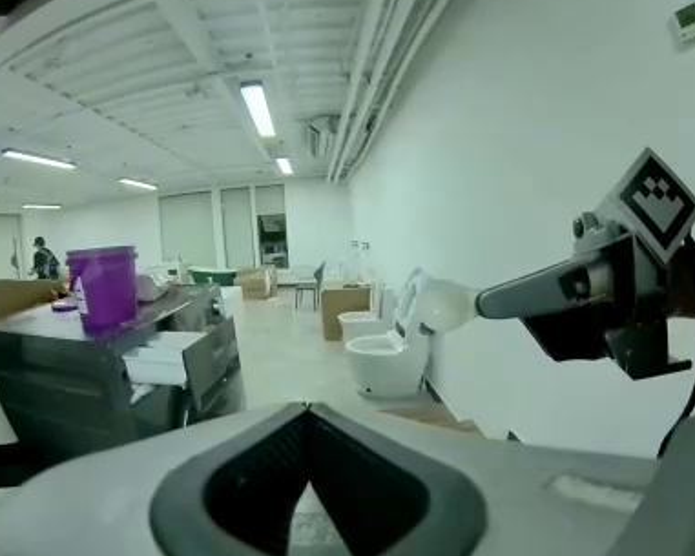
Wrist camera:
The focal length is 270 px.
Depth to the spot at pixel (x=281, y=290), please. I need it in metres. 5.264
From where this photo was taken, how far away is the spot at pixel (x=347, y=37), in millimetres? 1791
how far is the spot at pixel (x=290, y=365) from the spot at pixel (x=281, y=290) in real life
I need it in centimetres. 273.5
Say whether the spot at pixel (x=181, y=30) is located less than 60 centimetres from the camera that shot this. No
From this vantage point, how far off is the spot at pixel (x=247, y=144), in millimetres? 3830
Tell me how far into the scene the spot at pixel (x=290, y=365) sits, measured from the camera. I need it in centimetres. 270.3
